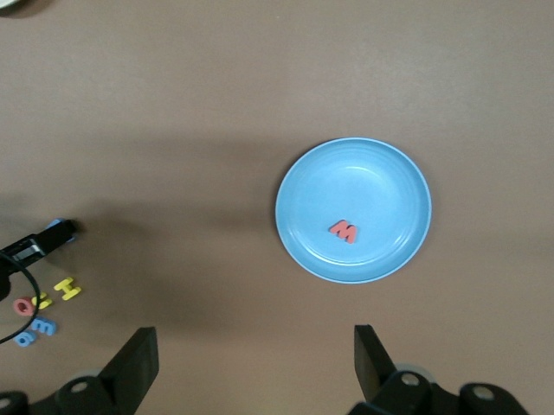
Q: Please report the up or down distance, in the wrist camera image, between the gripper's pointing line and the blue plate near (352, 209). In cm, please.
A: 2.5 up
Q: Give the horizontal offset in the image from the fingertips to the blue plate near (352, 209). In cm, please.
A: 11.2 right
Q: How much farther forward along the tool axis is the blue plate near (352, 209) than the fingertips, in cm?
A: 28.9
